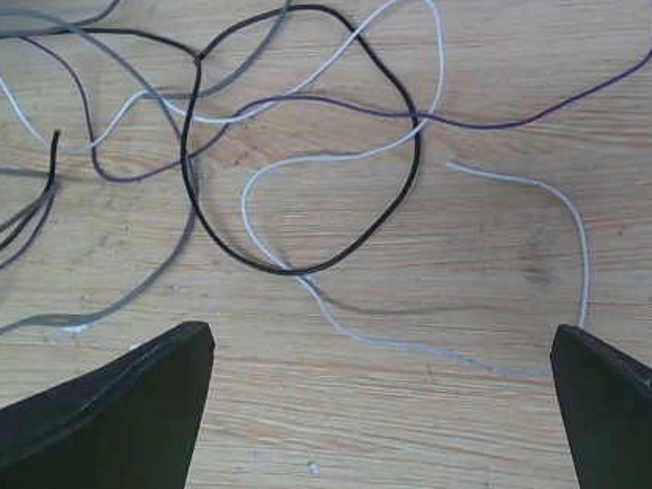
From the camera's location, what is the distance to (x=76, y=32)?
38.1 cm

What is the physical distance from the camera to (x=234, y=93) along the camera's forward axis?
332mm

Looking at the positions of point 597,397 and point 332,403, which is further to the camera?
point 332,403

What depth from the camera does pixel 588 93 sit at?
0.27 m

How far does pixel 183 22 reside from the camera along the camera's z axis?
0.36 metres

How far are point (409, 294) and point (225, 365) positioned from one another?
91mm

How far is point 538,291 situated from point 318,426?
0.361ft

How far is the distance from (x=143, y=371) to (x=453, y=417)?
0.17m

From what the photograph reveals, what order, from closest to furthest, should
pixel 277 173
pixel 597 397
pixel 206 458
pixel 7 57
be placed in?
1. pixel 597 397
2. pixel 206 458
3. pixel 277 173
4. pixel 7 57

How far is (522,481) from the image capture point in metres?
0.23

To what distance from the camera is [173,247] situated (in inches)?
12.42

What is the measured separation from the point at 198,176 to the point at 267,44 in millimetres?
80

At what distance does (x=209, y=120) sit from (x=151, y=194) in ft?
0.16

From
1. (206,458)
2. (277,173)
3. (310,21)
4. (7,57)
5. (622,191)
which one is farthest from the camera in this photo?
(7,57)

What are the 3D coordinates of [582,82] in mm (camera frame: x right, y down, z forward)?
(117, -74, 271)

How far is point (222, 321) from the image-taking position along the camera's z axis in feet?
0.97

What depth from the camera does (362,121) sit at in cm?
30.2

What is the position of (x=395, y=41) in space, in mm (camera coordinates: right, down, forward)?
(35, -101, 310)

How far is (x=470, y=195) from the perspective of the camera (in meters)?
0.27

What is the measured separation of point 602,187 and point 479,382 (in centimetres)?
9.9

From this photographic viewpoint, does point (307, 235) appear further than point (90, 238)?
No

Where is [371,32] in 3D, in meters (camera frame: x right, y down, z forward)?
(0.024, -0.108, 0.316)
